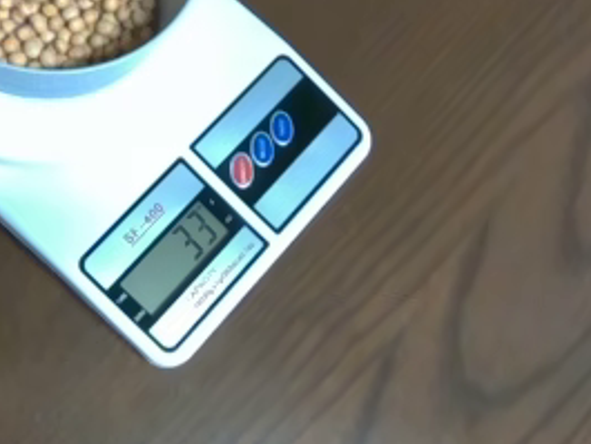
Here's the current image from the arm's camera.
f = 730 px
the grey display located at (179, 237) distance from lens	31 centimetres
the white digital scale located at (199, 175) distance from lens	32 centimetres
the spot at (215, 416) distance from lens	31 centimetres
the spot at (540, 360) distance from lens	37 centimetres
